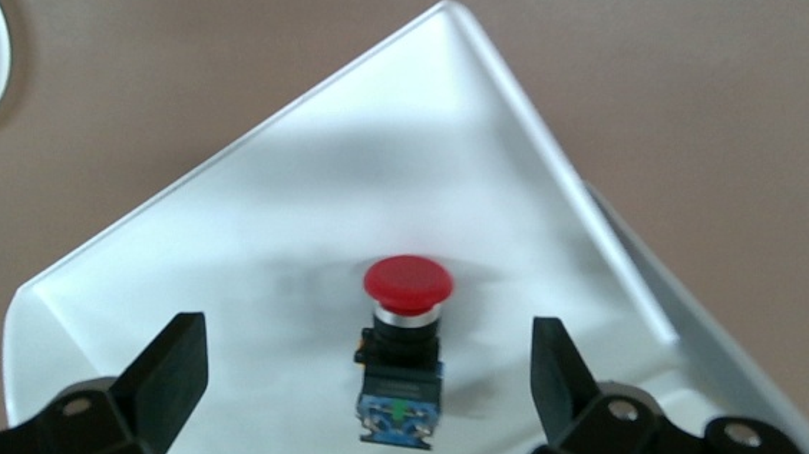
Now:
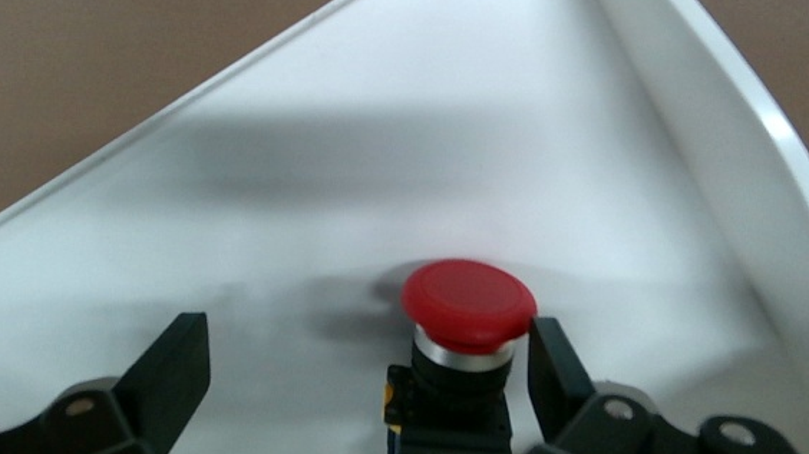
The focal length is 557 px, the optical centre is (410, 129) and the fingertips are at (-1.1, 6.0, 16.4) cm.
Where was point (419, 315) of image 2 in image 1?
[374, 292]
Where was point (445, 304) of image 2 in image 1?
[392, 284]
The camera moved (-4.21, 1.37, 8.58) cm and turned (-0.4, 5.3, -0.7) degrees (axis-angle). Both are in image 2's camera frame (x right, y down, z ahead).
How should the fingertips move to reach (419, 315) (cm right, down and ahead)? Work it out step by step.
Same point in image 1: (374, 292)
Lens distortion: small
Corrected for the turn = (374, 292) rotated by (0.4, -5.3, 0.7) degrees = (320, 289)
Shift in x = 320 - 419 = -99 px
Pixels from centre = 320 - 410 = -90 px
Depth = (focal length * move right - pixels from centre * move ahead) / shift = (557 * (-4.21) - (-90) * 8.58) / (-99) = (-2344.97 - (-772.2)) / (-99) = -1572.77 / (-99) = 15.9 cm
Right of the camera = (x - centre x) * depth / focal length = (419 - 410) * 15.9 / 557 = 0.3 cm
Down from the camera = (y - centre y) * depth / focal length = (315 - 129) * 15.9 / 557 = 5.3 cm
From the fingertips = (right, down, depth) - fingertips = (0.3, 5.3, 15.9) - (-1.1, 6.0, 16.4) = (1.4, -0.7, -0.5) cm
Is that point where the fingertips would close? yes
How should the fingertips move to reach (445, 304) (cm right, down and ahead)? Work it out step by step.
Same point in image 1: (392, 284)
Lens distortion: small
Corrected for the turn = (392, 284) rotated by (0.4, -5.3, 0.7) degrees = (338, 280)
Shift in x = 338 - 445 = -107 px
Pixels from centre = 338 - 410 = -72 px
Depth = (focal length * move right - pixels from centre * move ahead) / shift = (557 * (-4.21) - (-72) * 8.58) / (-107) = (-2344.97 - (-617.76)) / (-107) = -1727.21 / (-107) = 16.1 cm
Right of the camera = (x - centre x) * depth / focal length = (445 - 410) * 16.1 / 557 = 1.0 cm
Down from the camera = (y - centre y) * depth / focal length = (304 - 129) * 16.1 / 557 = 5.1 cm
From the fingertips = (right, down, depth) - fingertips = (1.0, 5.1, 16.1) - (-1.1, 6.0, 16.4) = (2.1, -0.9, -0.3) cm
Is that point where the fingertips would close? maybe
